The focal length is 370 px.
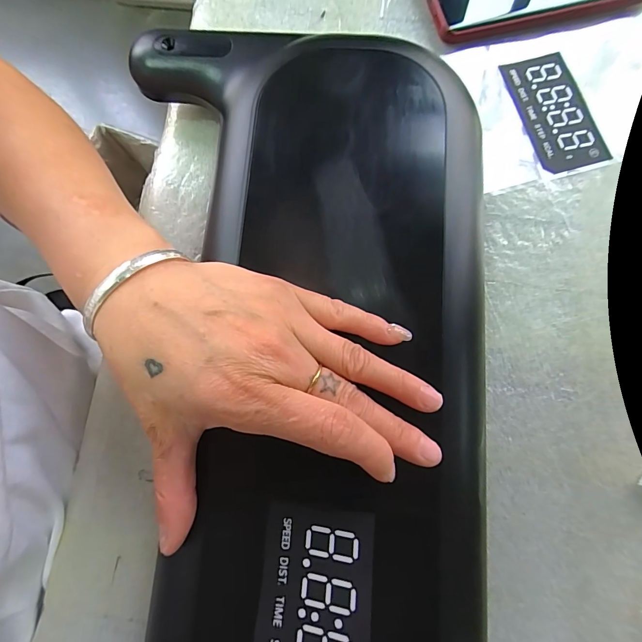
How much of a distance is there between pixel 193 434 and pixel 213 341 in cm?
4.7

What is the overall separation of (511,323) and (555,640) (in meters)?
0.173

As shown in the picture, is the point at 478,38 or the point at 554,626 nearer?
the point at 554,626

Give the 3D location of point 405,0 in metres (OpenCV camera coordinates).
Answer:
(0.065, -0.247, 0.286)

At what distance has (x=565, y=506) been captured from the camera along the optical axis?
211 millimetres

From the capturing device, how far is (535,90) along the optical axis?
0.872 ft

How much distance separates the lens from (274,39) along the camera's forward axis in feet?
0.775

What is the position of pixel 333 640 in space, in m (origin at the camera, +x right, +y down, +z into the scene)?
(0.005, 0.134, 0.155)

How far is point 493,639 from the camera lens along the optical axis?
200mm

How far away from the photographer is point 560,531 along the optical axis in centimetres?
20.9

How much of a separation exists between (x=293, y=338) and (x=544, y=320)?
0.555 ft

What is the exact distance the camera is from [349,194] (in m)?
0.205

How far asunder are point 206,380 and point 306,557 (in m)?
0.095

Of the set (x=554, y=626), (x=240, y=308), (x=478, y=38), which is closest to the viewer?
(x=240, y=308)

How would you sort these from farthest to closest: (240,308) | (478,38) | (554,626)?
(478,38), (554,626), (240,308)

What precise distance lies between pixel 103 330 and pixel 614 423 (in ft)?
0.910

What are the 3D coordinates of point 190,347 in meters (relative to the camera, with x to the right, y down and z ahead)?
(-0.052, 0.011, 0.148)

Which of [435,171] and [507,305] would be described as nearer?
[435,171]

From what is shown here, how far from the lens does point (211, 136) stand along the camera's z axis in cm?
26.2

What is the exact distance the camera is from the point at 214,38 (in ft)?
0.787

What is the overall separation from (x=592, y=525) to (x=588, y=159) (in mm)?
234

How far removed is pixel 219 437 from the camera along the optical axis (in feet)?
0.561
